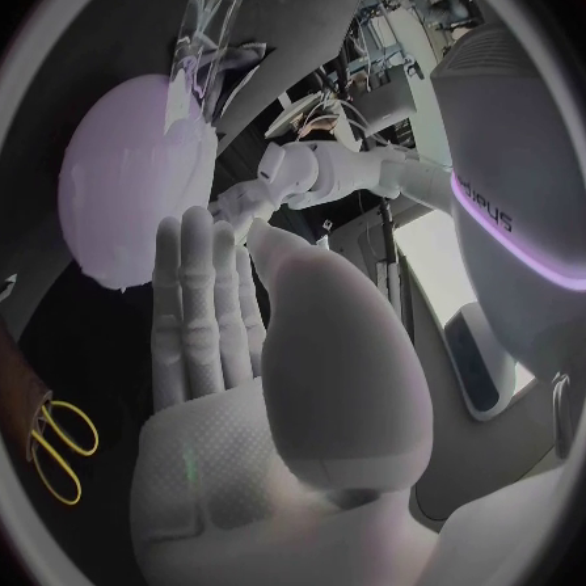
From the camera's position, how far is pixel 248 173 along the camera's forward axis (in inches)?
58.63

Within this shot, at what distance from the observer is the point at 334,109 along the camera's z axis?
3.742ft

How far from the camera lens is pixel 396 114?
36.85 inches

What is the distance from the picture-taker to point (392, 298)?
589 millimetres

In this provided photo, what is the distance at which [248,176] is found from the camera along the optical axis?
4.868 feet

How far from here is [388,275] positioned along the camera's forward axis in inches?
24.40

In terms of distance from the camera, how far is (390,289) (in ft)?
1.99
